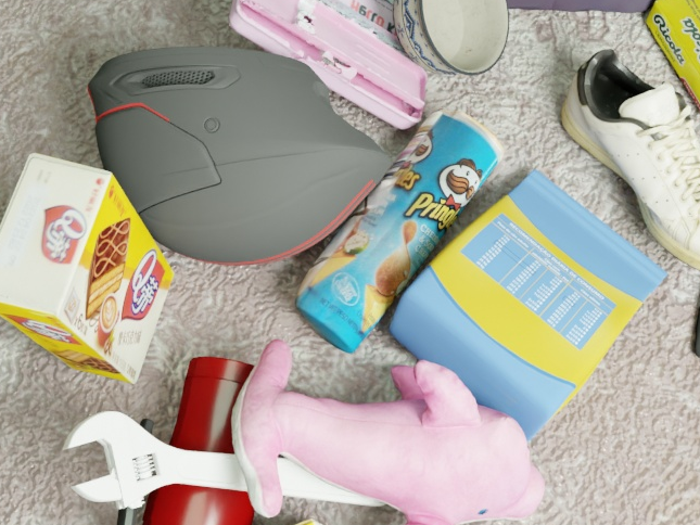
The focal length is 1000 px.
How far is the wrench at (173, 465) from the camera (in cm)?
75.8
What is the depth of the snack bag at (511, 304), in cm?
85.1
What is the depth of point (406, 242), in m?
0.84
